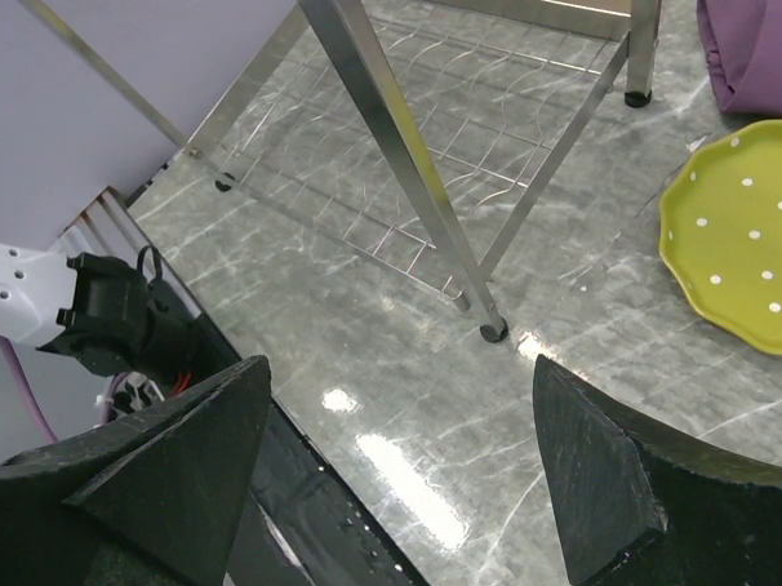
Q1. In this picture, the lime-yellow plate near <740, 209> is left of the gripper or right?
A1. right

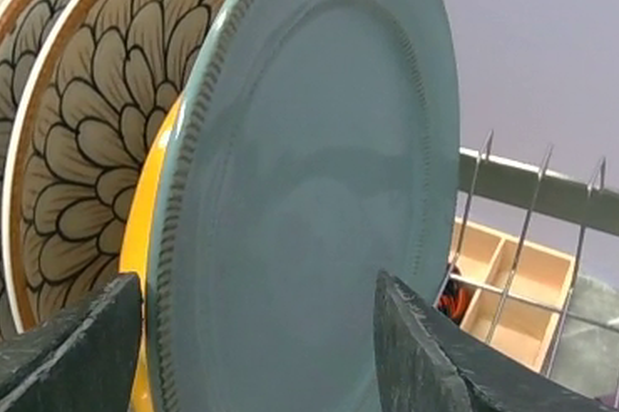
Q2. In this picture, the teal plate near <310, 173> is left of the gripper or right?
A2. right

